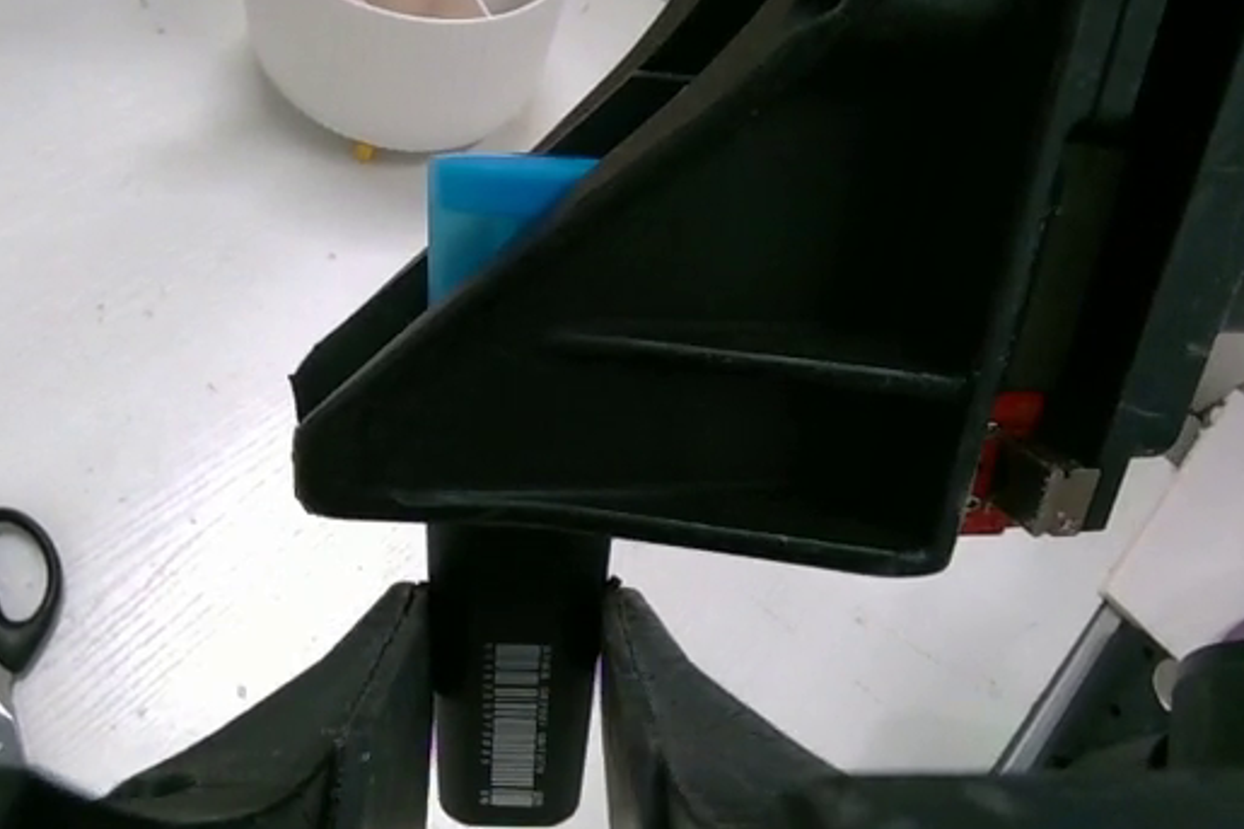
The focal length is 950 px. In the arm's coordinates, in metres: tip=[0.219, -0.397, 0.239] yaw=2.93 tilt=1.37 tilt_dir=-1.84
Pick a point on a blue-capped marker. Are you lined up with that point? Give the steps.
Blue-capped marker: at (515, 731)
Where the gripper would land if lowered vertically: (525, 605)
Gap right in the image ≈ 0.000 m
Gap up in the image ≈ -0.019 m
Image right, in the arm's axes = (cos(yaw), sin(yaw)) = (cos(2.93), sin(2.93)) = (-0.978, 0.210)
Image up, in the arm's axes = (-sin(yaw), cos(yaw)) = (-0.210, -0.978)
Move = gap right × image right + gap up × image up = 0.000 × (-0.978, 0.210) + (-0.019) × (-0.210, -0.978) = (0.004, 0.019) m
Target = tip + move = (0.219, -0.397) + (0.004, 0.019) = (0.223, -0.378) m
Distance to move = √(0.004² + 0.019²) = 0.019 m
Lined up (within 0.02 m)? 0.019 < 0.02, so yes
